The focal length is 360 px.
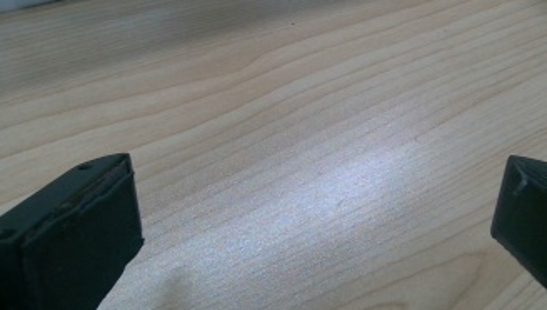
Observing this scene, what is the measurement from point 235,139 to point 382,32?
0.350ft

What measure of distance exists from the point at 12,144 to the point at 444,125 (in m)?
0.181

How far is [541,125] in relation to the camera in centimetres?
16.9

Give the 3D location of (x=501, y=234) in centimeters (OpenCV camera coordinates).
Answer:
(5.7, 2.0, 8.6)

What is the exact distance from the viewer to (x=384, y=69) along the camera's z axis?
0.598 feet

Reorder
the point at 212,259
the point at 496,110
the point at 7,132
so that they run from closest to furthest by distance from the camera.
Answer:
the point at 212,259 → the point at 7,132 → the point at 496,110

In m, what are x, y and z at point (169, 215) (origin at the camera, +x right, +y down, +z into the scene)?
(-0.037, 0.022, 0.132)

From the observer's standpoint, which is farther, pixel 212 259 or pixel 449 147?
pixel 449 147

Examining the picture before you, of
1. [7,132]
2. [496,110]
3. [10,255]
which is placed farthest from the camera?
[496,110]

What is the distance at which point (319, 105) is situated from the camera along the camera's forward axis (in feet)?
0.544

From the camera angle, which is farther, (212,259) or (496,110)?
(496,110)

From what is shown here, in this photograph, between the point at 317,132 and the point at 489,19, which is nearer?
the point at 317,132

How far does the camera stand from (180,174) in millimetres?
142

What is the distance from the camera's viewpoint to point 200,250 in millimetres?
126

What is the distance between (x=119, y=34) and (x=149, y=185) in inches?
3.39

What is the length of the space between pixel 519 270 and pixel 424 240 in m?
0.037

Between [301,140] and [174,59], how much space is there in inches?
2.87

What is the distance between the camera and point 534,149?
0.528 ft

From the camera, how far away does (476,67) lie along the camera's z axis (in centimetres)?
18.8

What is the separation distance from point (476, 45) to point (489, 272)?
13.1 centimetres

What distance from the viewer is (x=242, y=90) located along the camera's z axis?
0.167m

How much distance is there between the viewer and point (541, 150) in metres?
0.160

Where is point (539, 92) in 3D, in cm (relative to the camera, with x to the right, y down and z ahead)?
(13.9, -3.3, 18.2)
